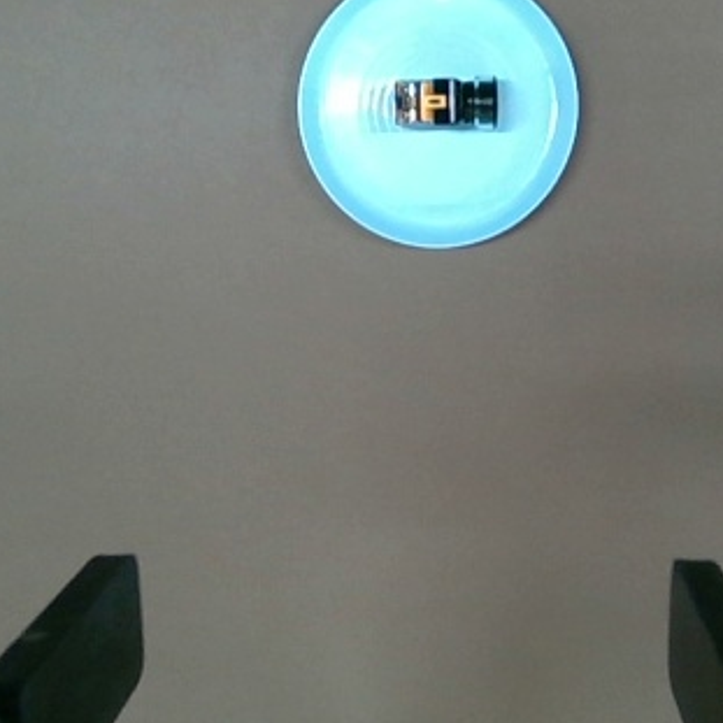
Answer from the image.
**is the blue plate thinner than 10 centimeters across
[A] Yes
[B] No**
[B] No

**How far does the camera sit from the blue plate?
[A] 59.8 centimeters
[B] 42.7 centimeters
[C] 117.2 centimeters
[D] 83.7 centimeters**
[A] 59.8 centimeters

